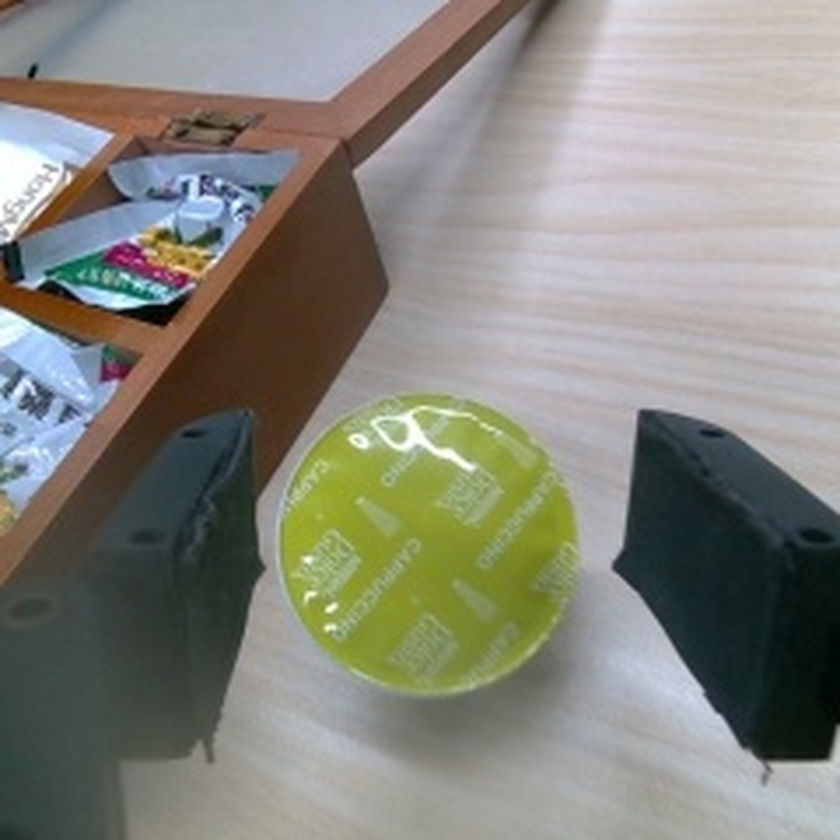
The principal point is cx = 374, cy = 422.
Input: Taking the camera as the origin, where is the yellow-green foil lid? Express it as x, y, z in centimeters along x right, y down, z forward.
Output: (0.9, 2.1, 13.3)
